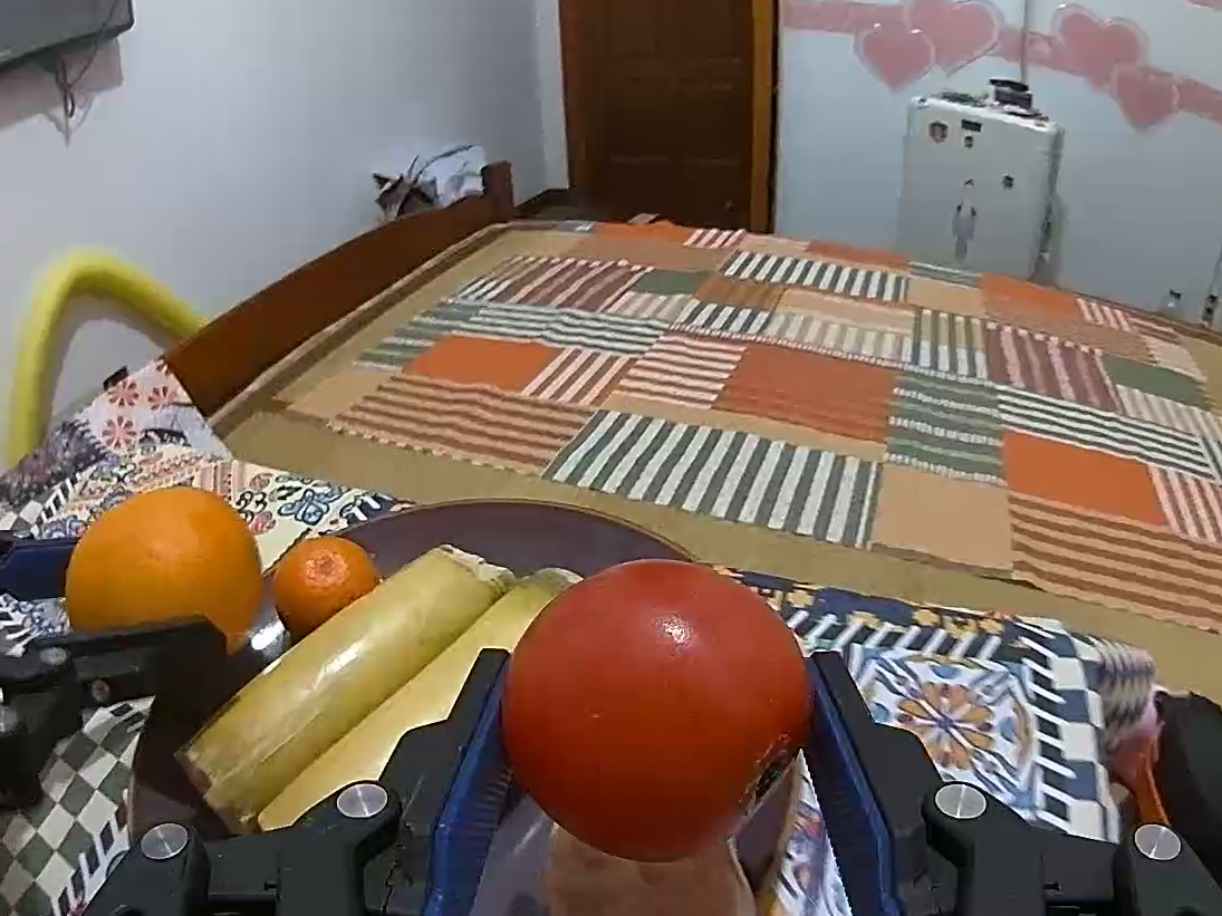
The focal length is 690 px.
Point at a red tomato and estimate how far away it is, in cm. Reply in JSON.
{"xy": [652, 701], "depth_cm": 8.9}
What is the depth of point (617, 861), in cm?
12.9
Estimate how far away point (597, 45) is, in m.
2.256
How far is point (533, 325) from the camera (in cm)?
88.8
